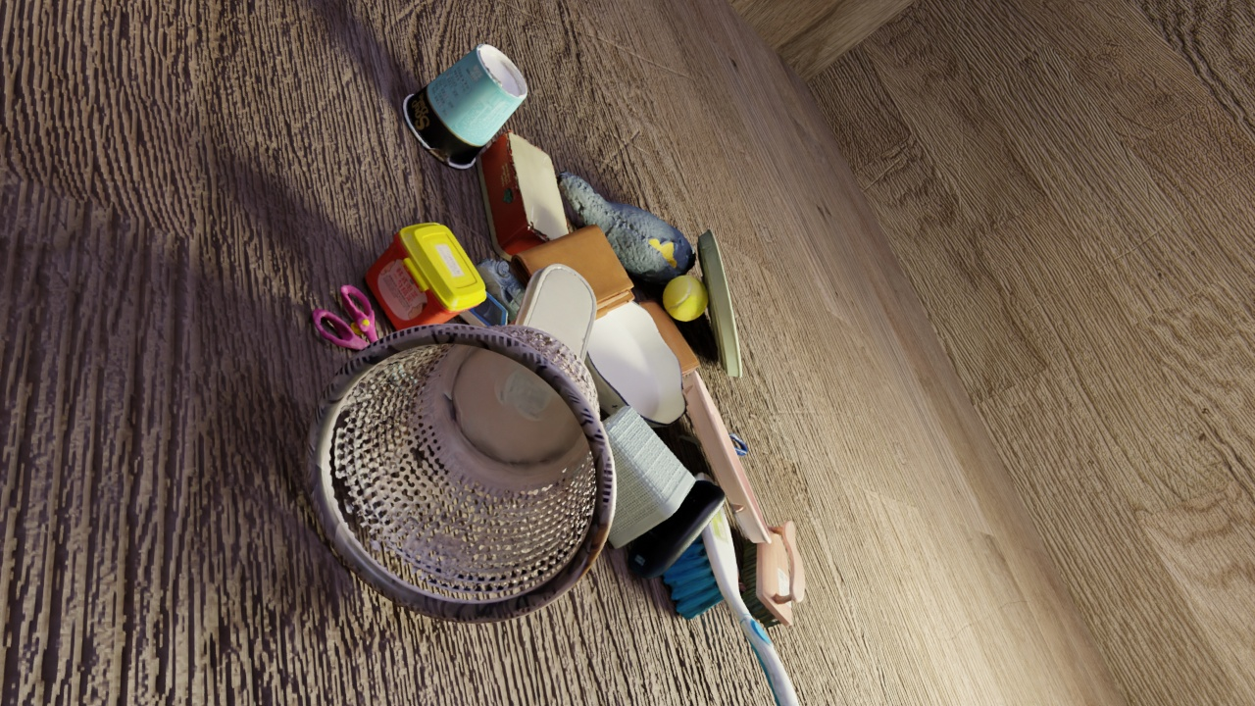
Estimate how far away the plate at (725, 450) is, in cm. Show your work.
Edge pixels: (684, 374), (761, 542)
True span parallel to the image plane ≈ 22.7 cm
Span in pixels = √((761 - 684)² + (542 - 374)²) = 185 px
Focal length ≈ 900 px
Distance = focal length × true span / span in pixels = 900 × 22.7 / 185 = 110.4 cm
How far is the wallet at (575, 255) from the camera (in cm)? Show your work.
Edge pixels: (522, 279), (604, 236)
True span parallel to the image plane ≈ 10.9 cm
Span in pixels = √((604 - 522)² + (279 - 236)²) = 93 px
Distance = focal length × true span / span in pixels = 900 × 10.9 / 93 = 105.5 cm
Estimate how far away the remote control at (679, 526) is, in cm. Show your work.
Edge pixels: (718, 486), (632, 572)
True span parallel to the image plane ≈ 13.0 cm
Span in pixels = √((718 - 632)² + (572 - 486)²) = 122 px
Distance = focal length × true span / span in pixels = 900 × 13.0 / 122 = 95.9 cm
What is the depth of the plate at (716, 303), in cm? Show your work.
Edge pixels: (705, 231), (733, 377)
True span parallel to the image plane ≈ 22.4 cm
Span in pixels = √((733 - 705)² + (377 - 231)²) = 149 px
Distance = focal length × true span / span in pixels = 900 × 22.4 / 149 = 135.3 cm
